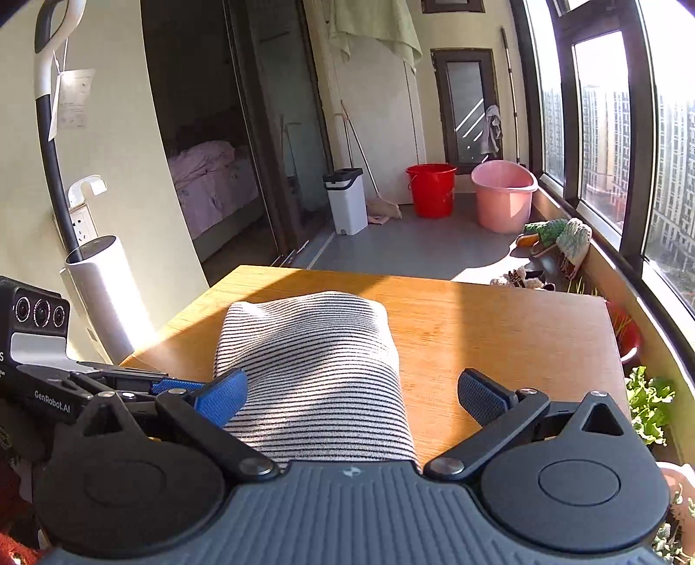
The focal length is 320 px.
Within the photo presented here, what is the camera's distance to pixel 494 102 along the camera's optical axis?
5.959 feet

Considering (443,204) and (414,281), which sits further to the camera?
(443,204)

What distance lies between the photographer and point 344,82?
6.349 feet

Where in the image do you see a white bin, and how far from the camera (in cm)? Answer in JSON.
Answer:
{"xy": [348, 200], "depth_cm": 186.6}

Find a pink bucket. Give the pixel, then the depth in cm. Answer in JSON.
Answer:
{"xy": [504, 196], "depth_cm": 159.2}

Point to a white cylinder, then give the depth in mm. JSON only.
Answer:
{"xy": [104, 296], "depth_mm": 382}

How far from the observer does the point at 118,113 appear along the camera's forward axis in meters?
0.563

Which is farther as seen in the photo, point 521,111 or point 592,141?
point 521,111

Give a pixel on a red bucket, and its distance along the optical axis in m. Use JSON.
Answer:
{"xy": [432, 189], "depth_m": 1.935}

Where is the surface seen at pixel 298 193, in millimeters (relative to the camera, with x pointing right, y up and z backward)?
(-360, 723, -2145)

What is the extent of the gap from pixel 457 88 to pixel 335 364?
2356 mm

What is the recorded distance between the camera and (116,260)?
38.9 centimetres

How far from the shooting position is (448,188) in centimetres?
195.7

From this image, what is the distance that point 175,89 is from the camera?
1.372 m

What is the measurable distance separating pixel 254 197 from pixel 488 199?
5.404ft

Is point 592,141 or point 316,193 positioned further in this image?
point 316,193

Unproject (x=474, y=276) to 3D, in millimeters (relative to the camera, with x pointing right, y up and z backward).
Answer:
(560, 99, -1401)

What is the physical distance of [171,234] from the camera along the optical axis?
80.0 cm

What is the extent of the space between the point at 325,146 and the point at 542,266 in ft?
5.647

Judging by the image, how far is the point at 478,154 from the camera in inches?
81.05

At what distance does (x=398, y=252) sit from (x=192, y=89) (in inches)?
61.96
